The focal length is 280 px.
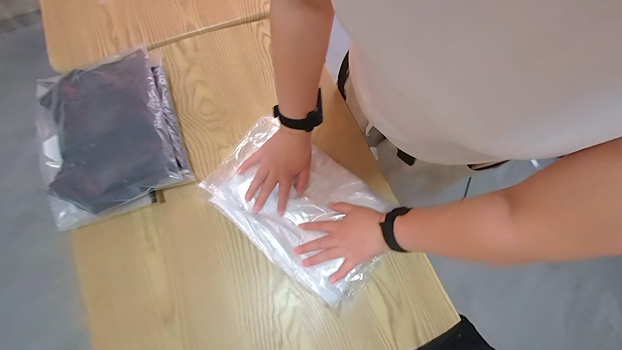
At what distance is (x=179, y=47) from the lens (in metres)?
0.649

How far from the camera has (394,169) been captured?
60.2 centimetres

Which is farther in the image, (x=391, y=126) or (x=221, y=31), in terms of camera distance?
(x=221, y=31)

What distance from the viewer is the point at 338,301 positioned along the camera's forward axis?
0.476 m

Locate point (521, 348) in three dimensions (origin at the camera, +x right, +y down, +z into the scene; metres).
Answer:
(0.922, 0.757, 1.223)

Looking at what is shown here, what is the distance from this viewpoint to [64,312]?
3.821 feet

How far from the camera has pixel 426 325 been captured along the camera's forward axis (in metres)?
0.495

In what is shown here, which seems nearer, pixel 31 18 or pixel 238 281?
pixel 238 281

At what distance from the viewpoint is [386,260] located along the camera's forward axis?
52.2cm

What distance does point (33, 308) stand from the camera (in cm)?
111.8

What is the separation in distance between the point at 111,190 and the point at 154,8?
46.4 centimetres

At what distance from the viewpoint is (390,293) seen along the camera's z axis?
0.506 m

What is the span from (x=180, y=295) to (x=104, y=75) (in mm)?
441

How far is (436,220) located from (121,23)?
0.780 m

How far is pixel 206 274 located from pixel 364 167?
0.371 metres

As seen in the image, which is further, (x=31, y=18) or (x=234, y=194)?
(x=31, y=18)

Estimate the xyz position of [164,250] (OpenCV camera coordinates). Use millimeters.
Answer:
(-270, 139, 515)

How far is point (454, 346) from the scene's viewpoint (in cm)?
47.6

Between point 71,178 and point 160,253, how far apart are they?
0.199 meters

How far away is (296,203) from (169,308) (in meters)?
0.285

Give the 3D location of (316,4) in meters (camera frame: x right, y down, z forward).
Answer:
(0.006, -0.196, 0.320)

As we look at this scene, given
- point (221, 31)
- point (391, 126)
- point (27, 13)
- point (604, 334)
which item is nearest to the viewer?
point (391, 126)

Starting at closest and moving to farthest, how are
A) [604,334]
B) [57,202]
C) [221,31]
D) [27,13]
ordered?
[57,202] → [221,31] → [604,334] → [27,13]
